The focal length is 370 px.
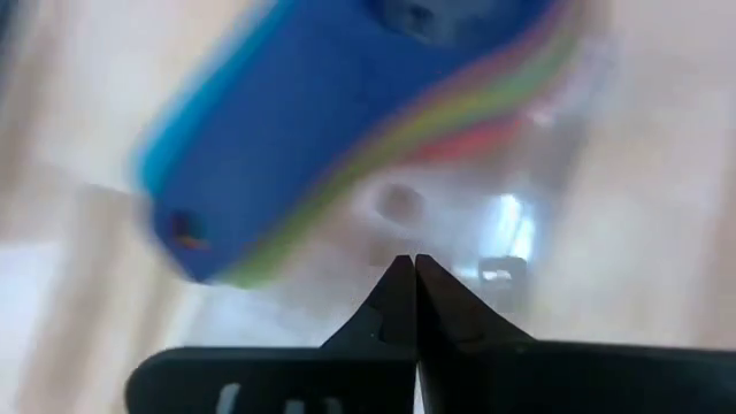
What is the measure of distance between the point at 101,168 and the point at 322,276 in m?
0.113

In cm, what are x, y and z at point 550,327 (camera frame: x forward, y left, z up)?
(15.0, -7.1, -4.7)

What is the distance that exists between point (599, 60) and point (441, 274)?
0.131 meters

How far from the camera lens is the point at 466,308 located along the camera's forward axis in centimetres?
7.3

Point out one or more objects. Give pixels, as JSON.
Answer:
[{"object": "handles", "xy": [197, 235]}]

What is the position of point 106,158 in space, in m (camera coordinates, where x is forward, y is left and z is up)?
(0.169, 0.122, 0.024)

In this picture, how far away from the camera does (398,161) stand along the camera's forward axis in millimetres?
160

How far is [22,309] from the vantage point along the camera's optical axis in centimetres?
16.5

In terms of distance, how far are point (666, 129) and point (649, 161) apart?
0.016 metres

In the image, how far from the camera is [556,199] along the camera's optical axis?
6.08 inches

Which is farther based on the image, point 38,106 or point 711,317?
point 38,106

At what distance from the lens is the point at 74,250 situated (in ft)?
0.545

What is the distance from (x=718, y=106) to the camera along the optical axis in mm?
153

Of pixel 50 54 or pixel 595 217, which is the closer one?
pixel 595 217

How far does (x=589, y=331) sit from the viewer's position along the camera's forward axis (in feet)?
0.489

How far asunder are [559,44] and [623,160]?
0.056 metres

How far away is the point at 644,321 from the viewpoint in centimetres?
14.8
